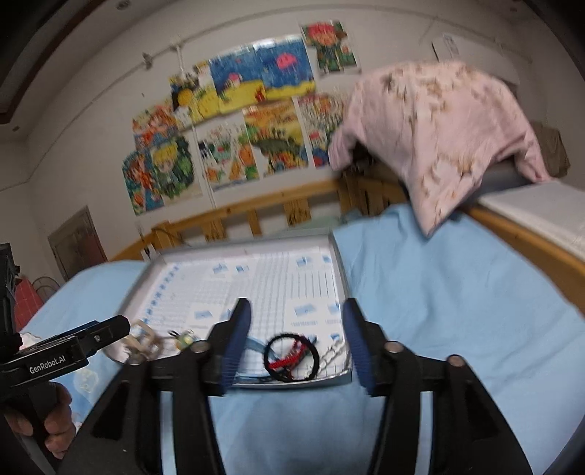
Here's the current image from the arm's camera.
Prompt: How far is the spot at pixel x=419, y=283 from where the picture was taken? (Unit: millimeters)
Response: 241 mm

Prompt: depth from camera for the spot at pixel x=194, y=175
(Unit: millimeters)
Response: 1069 mm

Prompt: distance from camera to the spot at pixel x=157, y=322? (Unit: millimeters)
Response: 289 mm

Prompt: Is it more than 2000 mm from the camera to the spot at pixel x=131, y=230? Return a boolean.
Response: false

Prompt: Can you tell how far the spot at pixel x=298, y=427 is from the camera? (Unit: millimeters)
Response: 146 mm

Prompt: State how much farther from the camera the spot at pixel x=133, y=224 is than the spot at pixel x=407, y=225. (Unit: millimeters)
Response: 821 mm

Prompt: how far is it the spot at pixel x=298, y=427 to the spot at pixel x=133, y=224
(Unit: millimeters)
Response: 1468 mm

